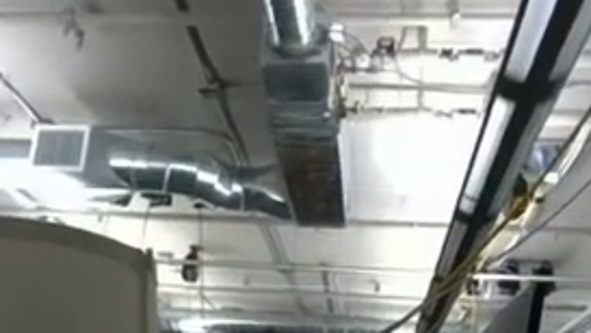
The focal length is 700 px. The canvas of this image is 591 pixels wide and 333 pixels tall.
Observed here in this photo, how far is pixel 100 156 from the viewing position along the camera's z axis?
396.9 cm

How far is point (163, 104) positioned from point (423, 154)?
149.4cm

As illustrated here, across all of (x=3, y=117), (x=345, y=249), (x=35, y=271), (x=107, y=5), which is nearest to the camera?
(x=35, y=271)

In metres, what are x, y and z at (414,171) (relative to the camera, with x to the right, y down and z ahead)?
(0.709, 0.040, 4.216)

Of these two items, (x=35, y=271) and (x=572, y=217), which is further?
(x=572, y=217)

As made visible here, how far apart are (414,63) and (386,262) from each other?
252.1 cm

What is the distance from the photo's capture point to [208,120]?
4.035 metres

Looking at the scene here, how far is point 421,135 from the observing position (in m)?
3.900

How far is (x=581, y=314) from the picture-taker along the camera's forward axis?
5.386 m

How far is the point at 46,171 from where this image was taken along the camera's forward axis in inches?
155.42

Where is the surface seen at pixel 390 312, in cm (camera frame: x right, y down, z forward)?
(82.7, 127.3, 600.2)

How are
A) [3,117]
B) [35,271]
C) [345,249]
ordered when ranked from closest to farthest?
1. [35,271]
2. [3,117]
3. [345,249]

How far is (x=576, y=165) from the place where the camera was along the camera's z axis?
408.5 centimetres

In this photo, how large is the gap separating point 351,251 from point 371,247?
17.3 cm

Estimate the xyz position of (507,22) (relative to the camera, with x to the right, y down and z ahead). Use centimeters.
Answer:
(91.6, -61.4, 311.9)

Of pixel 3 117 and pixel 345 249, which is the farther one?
pixel 345 249

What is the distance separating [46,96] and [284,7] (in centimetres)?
175.2

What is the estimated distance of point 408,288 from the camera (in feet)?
19.357

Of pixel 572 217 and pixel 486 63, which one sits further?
pixel 572 217

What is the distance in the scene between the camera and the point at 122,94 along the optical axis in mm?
3861

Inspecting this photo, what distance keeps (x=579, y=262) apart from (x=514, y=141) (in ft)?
8.054

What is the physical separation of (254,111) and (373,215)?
4.164 ft

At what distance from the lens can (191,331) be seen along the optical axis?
219.29 inches
